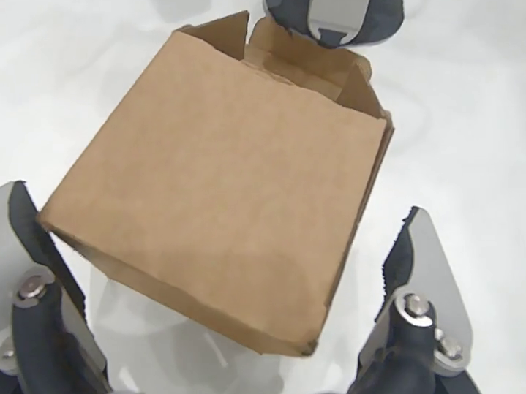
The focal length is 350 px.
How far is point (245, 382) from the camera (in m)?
0.149
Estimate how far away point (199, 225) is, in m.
0.092
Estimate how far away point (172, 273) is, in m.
0.087
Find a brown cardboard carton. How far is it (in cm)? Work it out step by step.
Location: (220, 191)
Edge pixels: (115, 109), (356, 227)
Size in pixels = √((356 - 115)² + (227 - 109)²) = 268 px
True size ≈ 7.7 cm
Distance = focal length · true size / size in pixels = 350 · 7.7 / 268 = 10.1 cm
